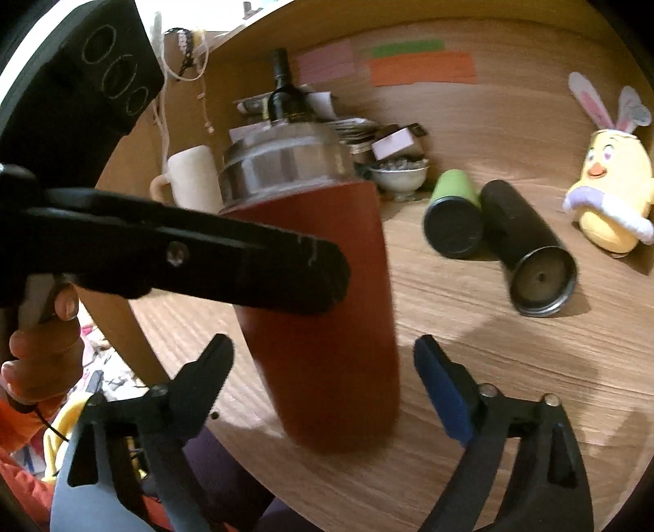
<question>What is the Euclidean distance between the wine bottle seen at (286, 94) and the cup seen at (327, 327)? Tell me briefly.</question>
<answer>It's about 39.9 centimetres.</answer>
<question>distance camera the cup seen at (327, 327)
Tell me briefly.</question>
<answer>It's 7.2 centimetres away.</answer>
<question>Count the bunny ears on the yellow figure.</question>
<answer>Two bunny ears.</answer>
<question>Need depth of the wine bottle seen at (286, 94) from the camera. Tell me briefly.</question>
<answer>Estimated at 32.9 centimetres.</answer>
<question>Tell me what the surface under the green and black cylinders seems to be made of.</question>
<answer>It seems to be made of light wood or a wood-look laminate.</answer>
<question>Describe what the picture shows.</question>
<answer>A gripper's black jaws reach over a wooden surface holding a large reddish-brown container, green and black cylinders, a small bowl of items, a dark bottle, a white mug and a yellow figure with bunny ears, while a person's hand shows at the left.</answer>
